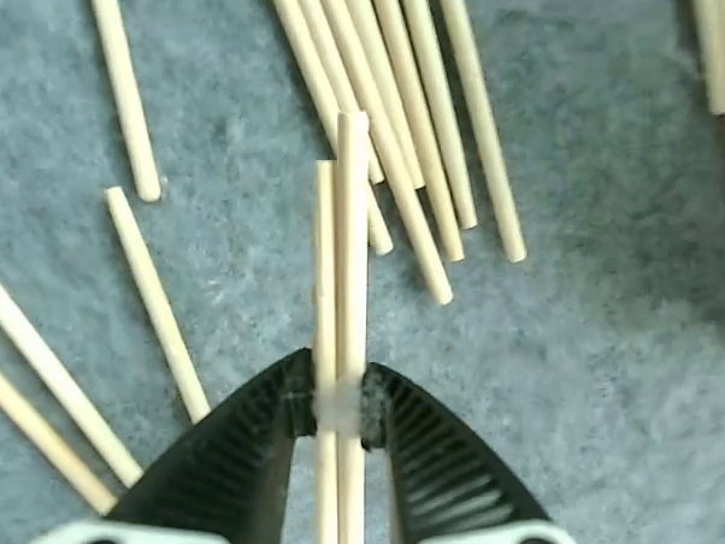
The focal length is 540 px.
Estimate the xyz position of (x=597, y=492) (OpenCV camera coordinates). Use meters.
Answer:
(0.080, 0.075, 0.186)

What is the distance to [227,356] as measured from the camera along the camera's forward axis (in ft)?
0.52

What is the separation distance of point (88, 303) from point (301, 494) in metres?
0.08

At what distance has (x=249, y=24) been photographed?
13.8 cm

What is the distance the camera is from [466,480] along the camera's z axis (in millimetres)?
88

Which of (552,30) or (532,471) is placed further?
(532,471)

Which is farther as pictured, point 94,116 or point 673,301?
point 673,301

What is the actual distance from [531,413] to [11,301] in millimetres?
155

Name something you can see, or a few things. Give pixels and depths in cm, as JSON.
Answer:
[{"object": "grey carpet", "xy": [597, 340], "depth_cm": 17.3}]

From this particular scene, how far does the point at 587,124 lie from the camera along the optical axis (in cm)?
15.6

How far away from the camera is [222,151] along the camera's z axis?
0.472ft

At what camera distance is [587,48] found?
151mm

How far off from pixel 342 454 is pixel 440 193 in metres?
0.07

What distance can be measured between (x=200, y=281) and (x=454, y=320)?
0.07m

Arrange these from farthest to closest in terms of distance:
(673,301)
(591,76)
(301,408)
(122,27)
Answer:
(673,301), (591,76), (122,27), (301,408)

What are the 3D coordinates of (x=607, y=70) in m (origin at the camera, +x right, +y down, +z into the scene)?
(0.070, -0.057, 0.153)

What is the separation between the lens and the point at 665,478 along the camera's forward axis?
189 millimetres

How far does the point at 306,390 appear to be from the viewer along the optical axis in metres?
0.11
